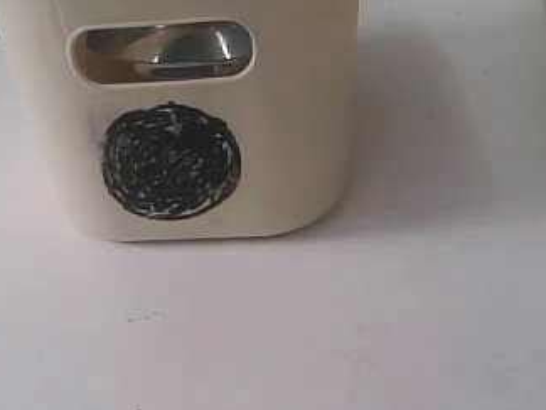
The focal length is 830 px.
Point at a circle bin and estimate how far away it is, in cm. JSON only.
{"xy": [171, 95], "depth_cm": 36.6}
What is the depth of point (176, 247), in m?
0.432
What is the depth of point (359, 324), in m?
0.367
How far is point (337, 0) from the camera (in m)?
0.351
